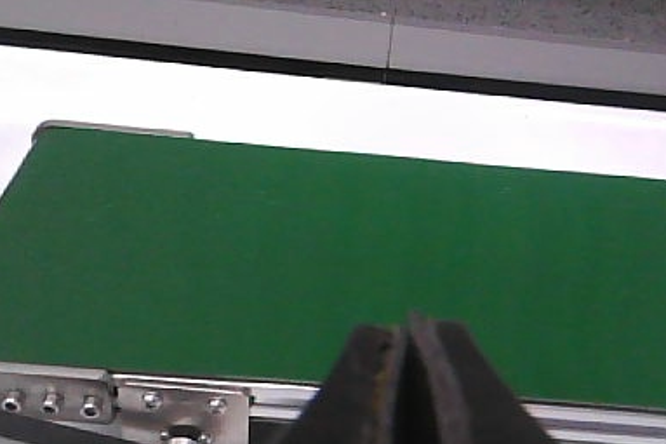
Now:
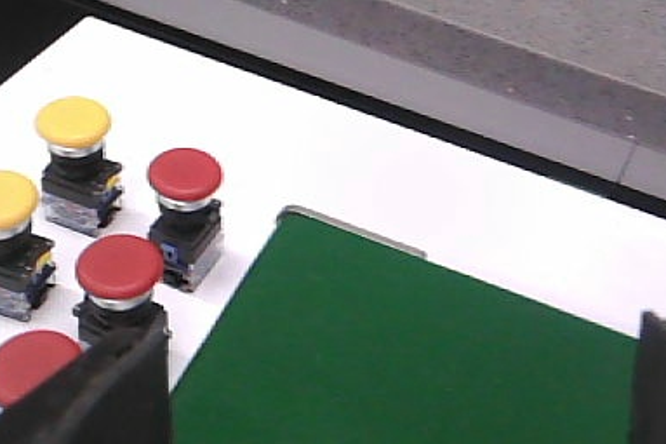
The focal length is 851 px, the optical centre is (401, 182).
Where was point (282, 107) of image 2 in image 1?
[40, 65]
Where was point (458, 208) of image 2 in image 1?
[238, 117]
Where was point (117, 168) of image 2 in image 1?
out of view
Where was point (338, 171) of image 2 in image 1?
[109, 109]
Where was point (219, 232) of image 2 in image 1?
out of view
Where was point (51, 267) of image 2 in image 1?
out of view
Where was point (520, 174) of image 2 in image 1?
[296, 79]
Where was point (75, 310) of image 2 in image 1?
out of view
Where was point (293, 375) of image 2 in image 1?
[69, 256]
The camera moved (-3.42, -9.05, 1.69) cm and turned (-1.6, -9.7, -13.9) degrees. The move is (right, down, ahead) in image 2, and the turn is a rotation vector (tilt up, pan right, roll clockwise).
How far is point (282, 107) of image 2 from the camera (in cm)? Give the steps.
Match in image 1: (40, 65)
Lens distortion: small
Corrected for the turn = (40, 65) rotated by (1.6, 9.7, 13.9) degrees = (236, -15)
Parallax in y = -15 - 107 = -122 px
Pixels from centre = -15 - 182 = -197 px
Depth = (focal length × move down - pixels from centre × move ahead) / parallax = (851 × (-9.05) - (-197) × 1.69) / (-122) = (-7701.55 - (-332.93)) / (-122) = -7368.62 / (-122) = 60.4 cm
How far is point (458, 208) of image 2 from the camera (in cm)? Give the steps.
Match in image 1: (238, 117)
Lens distortion: small
Corrected for the turn = (238, 117) rotated by (1.6, 9.7, 13.9) degrees = (405, 75)
Parallax in y = 75 - 208 = -133 px
Pixels from centre = 75 - 182 = -107 px
Depth = (focal length × move down - pixels from centre × move ahead) / parallax = (851 × (-9.05) - (-107) × 1.69) / (-133) = (-7701.55 - (-180.83)) / (-133) = -7520.72 / (-133) = 56.5 cm
